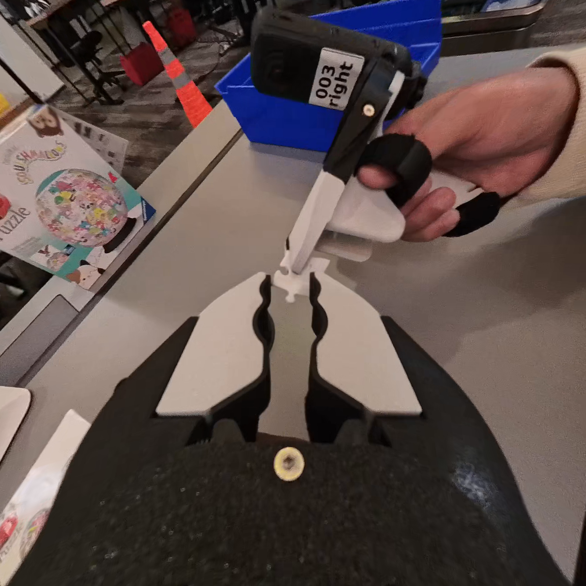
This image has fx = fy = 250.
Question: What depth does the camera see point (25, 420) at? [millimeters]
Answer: 336

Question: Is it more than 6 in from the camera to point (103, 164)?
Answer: yes

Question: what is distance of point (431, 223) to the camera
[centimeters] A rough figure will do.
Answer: 17

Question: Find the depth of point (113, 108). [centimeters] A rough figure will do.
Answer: 324

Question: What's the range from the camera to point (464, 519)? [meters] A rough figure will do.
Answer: 0.04

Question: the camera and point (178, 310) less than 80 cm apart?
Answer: yes

